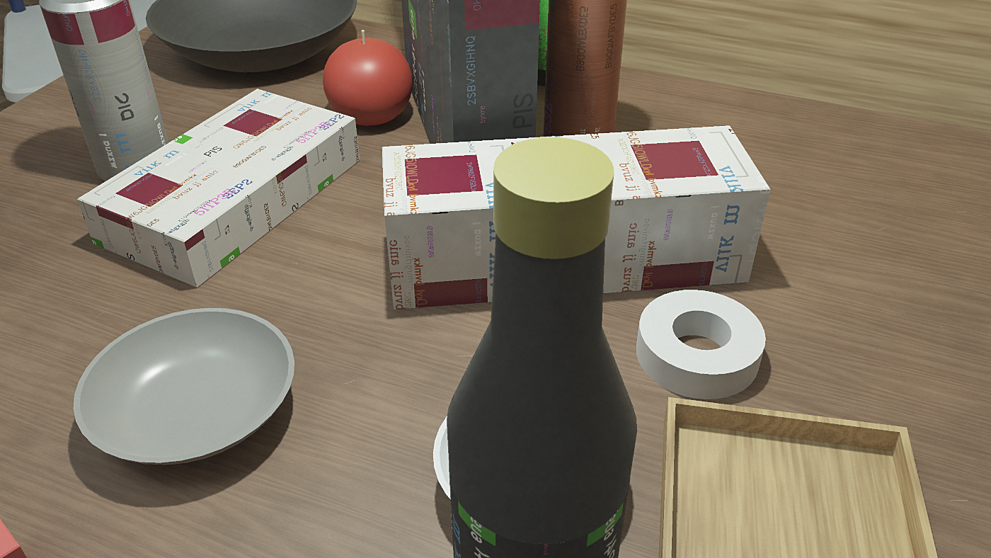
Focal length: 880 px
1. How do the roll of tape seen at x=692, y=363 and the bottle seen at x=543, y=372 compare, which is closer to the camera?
the bottle
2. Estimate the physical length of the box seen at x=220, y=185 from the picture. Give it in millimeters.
180 mm
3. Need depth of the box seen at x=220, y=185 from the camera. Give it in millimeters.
566 mm
